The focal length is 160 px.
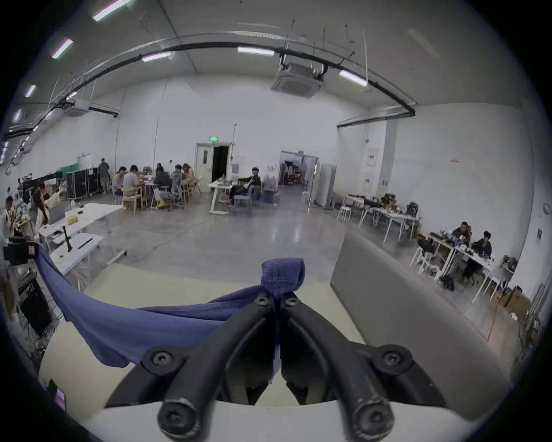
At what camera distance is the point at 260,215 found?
4.608 m

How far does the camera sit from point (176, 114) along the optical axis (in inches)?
197.83

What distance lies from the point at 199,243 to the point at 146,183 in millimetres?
2884

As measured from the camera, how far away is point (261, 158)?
6.376 metres

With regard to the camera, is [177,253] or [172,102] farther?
[172,102]

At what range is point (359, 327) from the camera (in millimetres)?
786

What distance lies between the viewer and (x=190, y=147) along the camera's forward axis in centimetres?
567.2

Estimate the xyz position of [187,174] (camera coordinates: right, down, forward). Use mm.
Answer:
(-2935, -1540, 4768)

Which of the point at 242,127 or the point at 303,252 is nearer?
the point at 303,252

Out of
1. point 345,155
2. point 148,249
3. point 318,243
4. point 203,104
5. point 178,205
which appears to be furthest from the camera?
point 345,155

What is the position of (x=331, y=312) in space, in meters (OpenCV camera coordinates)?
(0.376, 0.617, 0.961)

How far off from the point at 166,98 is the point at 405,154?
10.612m

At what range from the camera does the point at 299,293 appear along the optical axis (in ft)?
3.701

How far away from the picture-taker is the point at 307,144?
6.482 m

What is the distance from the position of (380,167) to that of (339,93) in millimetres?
3812

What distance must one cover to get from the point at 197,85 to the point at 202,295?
25.352 ft

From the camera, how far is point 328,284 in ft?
4.090

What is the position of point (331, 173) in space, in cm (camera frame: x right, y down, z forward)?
(216.7, -184.5, 600.4)

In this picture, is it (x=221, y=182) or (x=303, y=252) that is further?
(x=221, y=182)

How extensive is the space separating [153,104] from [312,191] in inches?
329.37

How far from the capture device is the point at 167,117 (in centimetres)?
497.1

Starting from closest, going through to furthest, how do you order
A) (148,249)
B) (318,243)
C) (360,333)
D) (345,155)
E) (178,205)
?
(360,333)
(148,249)
(318,243)
(178,205)
(345,155)

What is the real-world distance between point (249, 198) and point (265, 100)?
4487mm
